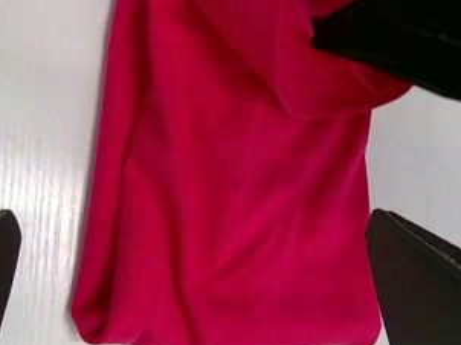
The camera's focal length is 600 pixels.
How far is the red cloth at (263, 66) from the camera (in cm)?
29.9
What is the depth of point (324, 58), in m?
0.301
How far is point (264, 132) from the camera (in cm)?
29.4
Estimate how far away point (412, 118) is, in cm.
38.7
